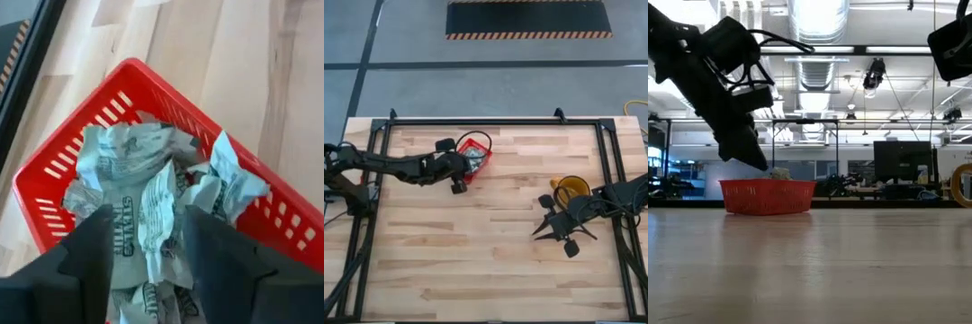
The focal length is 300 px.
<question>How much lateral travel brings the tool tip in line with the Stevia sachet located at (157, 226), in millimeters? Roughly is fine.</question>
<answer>The horizontal offset in the image from the tool tip to the Stevia sachet located at (157, 226) is 6 millimeters right.</answer>
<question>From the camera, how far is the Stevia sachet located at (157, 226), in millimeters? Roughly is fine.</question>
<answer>The distance between the lens and the Stevia sachet located at (157, 226) is 132 millimeters.</answer>
